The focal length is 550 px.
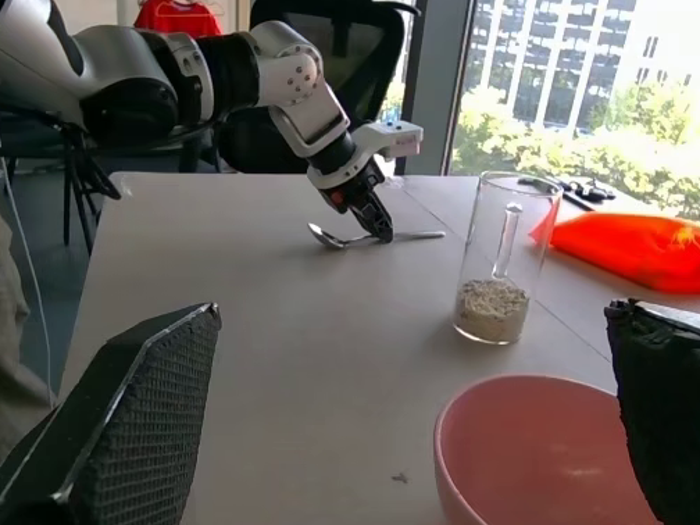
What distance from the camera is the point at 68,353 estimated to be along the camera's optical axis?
37.1cm

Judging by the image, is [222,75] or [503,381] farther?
[222,75]

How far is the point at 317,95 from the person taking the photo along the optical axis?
509 mm

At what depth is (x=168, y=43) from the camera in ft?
1.37

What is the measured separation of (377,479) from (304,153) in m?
0.34

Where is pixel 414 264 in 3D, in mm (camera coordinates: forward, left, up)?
(550, -65, -3)

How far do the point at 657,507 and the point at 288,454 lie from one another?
0.862 ft

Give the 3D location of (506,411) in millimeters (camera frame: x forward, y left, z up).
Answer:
(305, -88, -84)

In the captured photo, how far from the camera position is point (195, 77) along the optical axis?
0.42m

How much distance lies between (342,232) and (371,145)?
3.81 inches

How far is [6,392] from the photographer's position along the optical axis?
3.063ft

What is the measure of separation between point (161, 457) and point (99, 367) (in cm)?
1.4

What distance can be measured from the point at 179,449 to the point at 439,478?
18.9cm

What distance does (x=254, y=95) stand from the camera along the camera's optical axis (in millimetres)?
467

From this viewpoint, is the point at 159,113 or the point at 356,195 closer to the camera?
the point at 159,113

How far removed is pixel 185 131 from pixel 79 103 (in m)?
0.08

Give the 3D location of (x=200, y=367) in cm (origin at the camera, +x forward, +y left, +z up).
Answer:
(9.3, 2.5, -1.8)

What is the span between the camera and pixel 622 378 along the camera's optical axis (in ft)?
0.30

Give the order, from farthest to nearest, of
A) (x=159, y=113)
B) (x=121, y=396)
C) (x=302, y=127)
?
(x=302, y=127) > (x=159, y=113) > (x=121, y=396)

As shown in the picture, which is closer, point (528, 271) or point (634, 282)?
point (528, 271)

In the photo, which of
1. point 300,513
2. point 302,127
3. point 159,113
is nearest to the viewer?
point 300,513

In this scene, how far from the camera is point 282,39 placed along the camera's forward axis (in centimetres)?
47.0

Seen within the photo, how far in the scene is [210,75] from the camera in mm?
427
